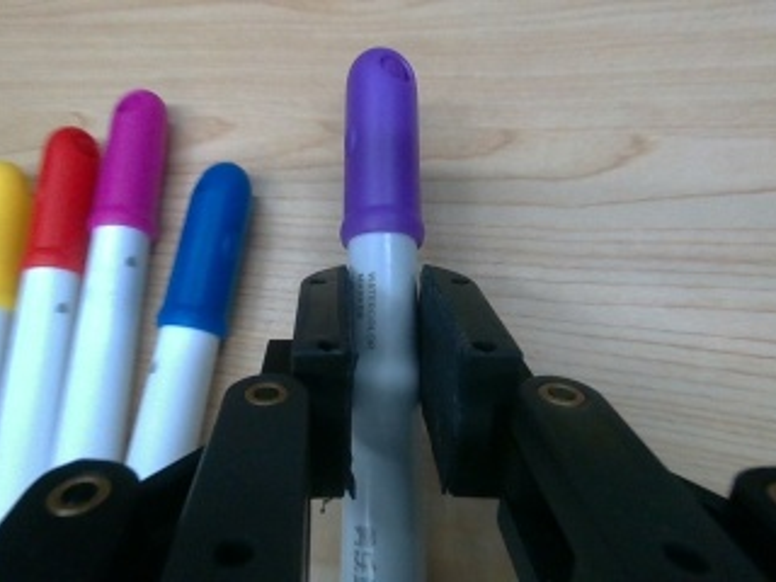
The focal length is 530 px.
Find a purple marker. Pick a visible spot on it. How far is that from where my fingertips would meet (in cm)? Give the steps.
Where the fingertips would meet: pixel (373, 321), depth ≈ 11.2 cm
Purple marker: pixel (127, 200), depth ≈ 14.1 cm
Forward = object depth − fingertip depth = 14.1 − 11.2 = 2.9 cm
Right of the fingertips ≈ -6.3 cm
Down from the fingertips ≈ -3.1 cm
Total distance = √(forward² + right² + down²) = √(2.9² + (-6.3)² + (-3.1)²) = 7.6 cm
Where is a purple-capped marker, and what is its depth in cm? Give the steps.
Location: (384, 192)
Opposite edges: (345, 146), (418, 146)
Span in the image = 418 − 345 = 73 px
Physical span ≈ 1.5 cm
Distance from the camera = focal length × physical span / span in the image = 530 × 1.5 / 73 = 10.9 cm
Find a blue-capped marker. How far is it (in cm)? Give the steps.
Location: (202, 284)
Opposite edges: (158, 314), (227, 329)
Span in the image = √((227 − 158)² + (329 − 314)²) = 71 px
Physical span ≈ 1.7 cm
Distance from the camera = focal length × physical span / span in the image = 530 × 1.7 / 71 = 12.7 cm
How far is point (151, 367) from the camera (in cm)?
12.5
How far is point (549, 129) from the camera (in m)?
0.14
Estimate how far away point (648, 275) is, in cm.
12.5
